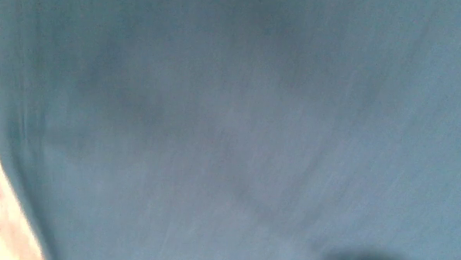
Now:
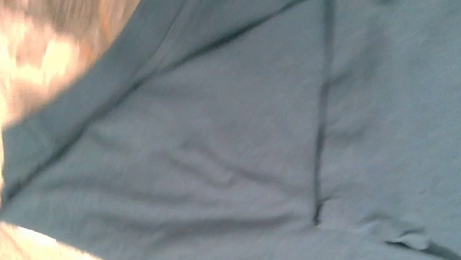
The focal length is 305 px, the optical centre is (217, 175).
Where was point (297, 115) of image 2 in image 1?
out of view
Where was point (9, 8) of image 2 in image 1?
out of view
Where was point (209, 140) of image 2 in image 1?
out of view
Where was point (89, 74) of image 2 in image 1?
out of view
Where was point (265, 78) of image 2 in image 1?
out of view
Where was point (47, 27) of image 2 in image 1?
out of view
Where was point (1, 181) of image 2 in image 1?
out of view
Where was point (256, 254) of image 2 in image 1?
[316, 89]
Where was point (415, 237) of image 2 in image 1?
out of view
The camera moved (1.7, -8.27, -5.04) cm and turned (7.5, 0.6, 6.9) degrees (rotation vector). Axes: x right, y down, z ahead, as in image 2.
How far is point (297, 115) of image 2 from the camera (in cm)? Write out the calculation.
Match in image 1: out of view, so can't triangulate
Depth ~ 18.7 cm
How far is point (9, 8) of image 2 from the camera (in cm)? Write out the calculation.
Match in image 1: out of view, so can't triangulate
Depth ~ 14.6 cm
